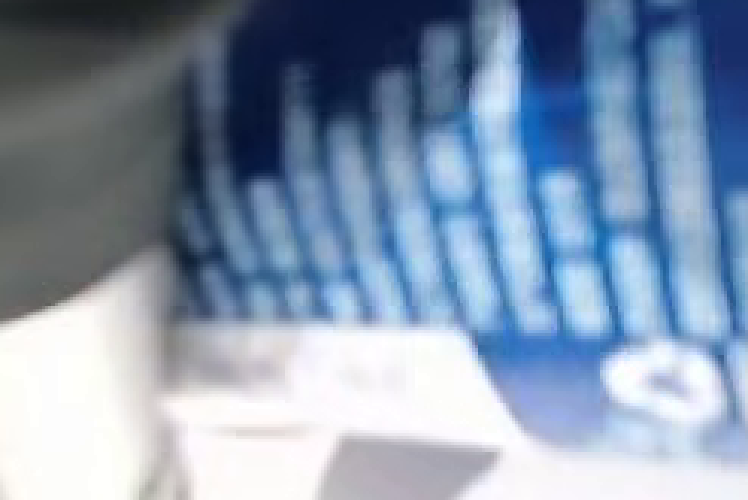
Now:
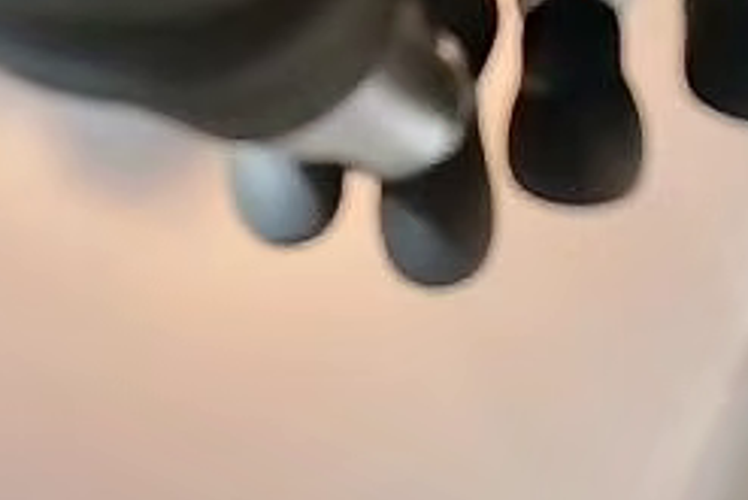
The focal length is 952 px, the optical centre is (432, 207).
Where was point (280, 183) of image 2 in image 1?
moved
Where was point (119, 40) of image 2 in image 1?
on the gripper
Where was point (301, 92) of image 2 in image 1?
on the gripper
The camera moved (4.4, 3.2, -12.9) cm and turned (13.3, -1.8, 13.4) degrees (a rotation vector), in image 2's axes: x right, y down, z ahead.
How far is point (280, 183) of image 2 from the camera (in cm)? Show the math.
Match in image 1: it moved, so can't triangulate
Depth by eye ≈ 13.8 cm
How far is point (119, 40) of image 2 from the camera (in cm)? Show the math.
Match in image 1: it moves with the camera, so can't triangulate
Depth by eye ≈ 7.0 cm
